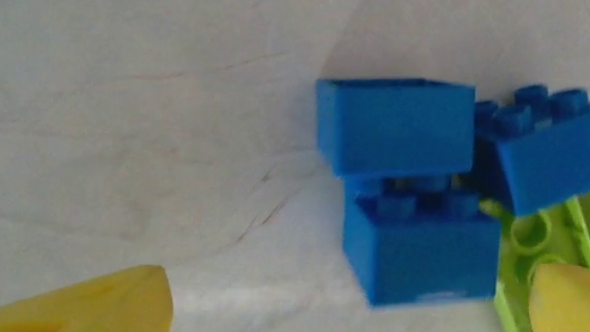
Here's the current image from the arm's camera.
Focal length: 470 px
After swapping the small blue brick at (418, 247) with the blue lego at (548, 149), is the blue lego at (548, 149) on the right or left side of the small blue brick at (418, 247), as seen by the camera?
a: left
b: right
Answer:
a
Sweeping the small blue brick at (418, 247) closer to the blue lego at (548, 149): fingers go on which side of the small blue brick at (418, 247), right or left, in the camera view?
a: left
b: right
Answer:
a
